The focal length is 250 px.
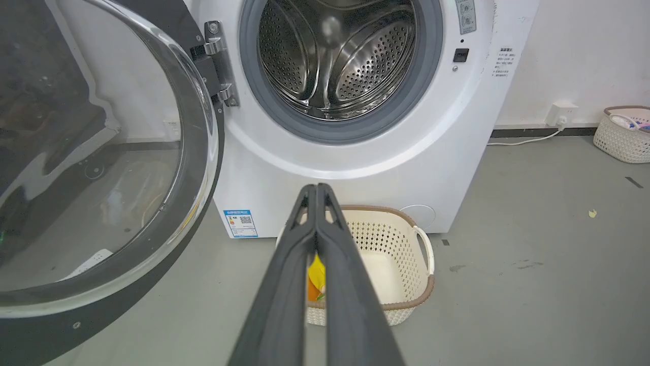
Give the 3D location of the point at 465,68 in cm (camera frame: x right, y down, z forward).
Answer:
(25.1, -18.9, 42.4)

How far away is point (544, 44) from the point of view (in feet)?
2.829

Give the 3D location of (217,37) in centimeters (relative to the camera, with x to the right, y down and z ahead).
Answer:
(-17.1, -22.7, 39.9)

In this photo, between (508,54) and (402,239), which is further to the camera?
(402,239)

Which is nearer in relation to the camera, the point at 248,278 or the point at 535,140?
the point at 248,278

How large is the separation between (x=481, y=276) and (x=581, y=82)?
3.202 ft

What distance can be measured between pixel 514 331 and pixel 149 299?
842mm

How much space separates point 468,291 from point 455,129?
1.283 ft

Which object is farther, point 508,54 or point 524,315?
point 524,315

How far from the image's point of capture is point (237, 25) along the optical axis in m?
0.391

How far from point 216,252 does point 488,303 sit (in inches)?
27.63

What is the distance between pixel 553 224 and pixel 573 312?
0.922 feet

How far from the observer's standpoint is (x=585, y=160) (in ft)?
3.097

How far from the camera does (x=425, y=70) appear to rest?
0.430 meters

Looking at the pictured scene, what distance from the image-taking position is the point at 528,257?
25.03 inches

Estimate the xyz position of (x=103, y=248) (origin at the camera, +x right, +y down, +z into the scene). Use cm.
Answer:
(-25.5, 8.4, 28.0)

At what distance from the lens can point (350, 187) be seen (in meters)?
0.571

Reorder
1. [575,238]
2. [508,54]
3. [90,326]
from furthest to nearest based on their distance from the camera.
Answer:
1. [575,238]
2. [508,54]
3. [90,326]

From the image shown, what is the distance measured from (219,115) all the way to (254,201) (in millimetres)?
244

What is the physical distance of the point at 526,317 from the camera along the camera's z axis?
0.523 metres

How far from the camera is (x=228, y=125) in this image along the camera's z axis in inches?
19.07

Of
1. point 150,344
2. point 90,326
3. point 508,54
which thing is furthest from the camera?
point 150,344

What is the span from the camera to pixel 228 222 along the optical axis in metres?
0.649
